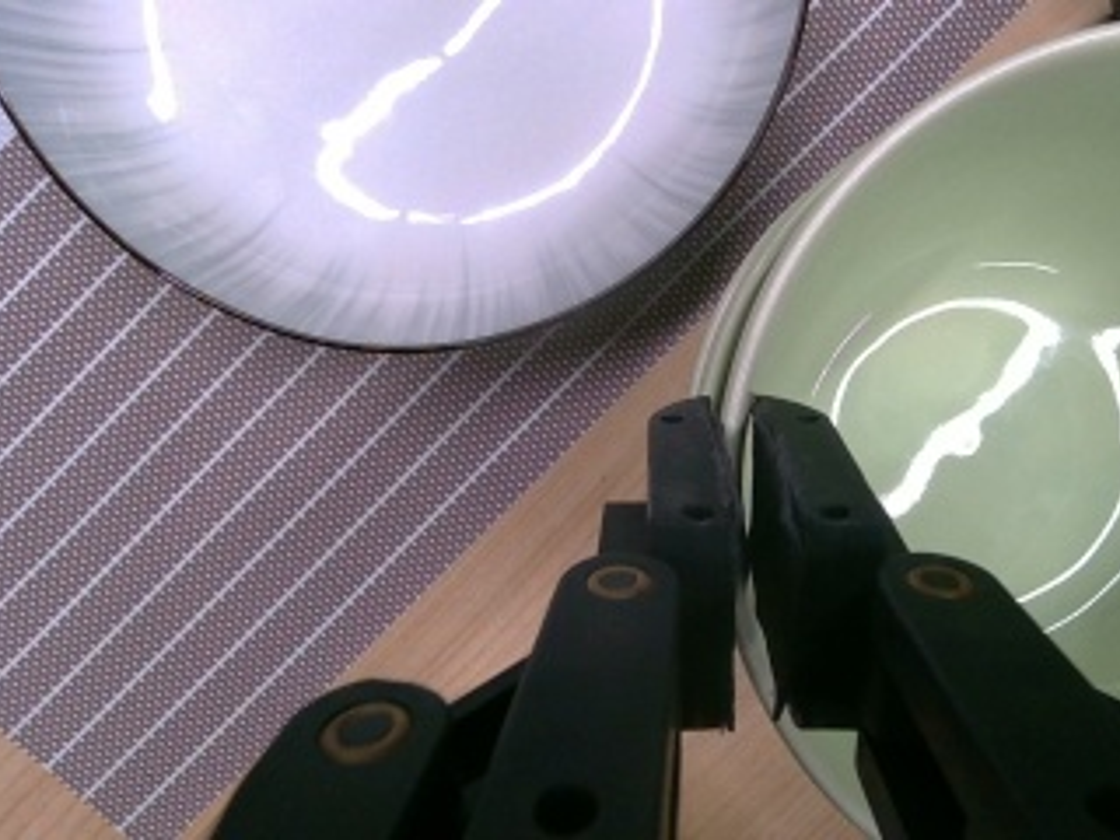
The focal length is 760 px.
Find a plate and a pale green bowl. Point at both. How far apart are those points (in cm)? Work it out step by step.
Plate: at (404, 169), depth ≈ 18.7 cm
Pale green bowl: at (1072, 302), depth ≈ 16.7 cm
Difference in the image plane ≈ 15.8 cm
Depth difference = 18.7 − 16.7 = 2.0 cm
Straight-line distance = √(difference in the image plane² + depth difference²) = √(15.8² + 2.0²) = 15.9 cm
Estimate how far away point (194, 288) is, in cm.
16.2
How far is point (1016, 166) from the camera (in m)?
0.13
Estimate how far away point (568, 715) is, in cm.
5.5
